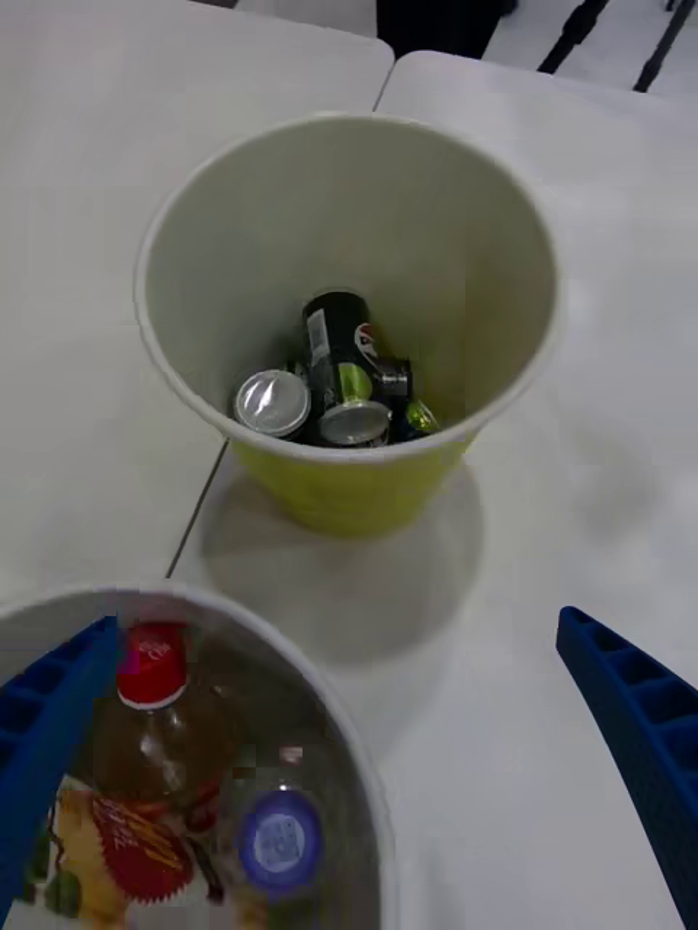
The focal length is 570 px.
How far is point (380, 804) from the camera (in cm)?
19.2
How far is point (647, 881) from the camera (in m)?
0.37
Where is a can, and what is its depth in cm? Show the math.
Pixel: (345, 369)
Opposite edges: (310, 376), (379, 363)
Span in pixels = sqrt((379 - 310)^2 + (376 - 363)^2) = 70 px
Physical span: about 4.6 cm
Depth = focal length * physical span / span in pixels = 570 * 4.6 / 70 = 37.5 cm
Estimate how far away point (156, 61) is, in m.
0.67
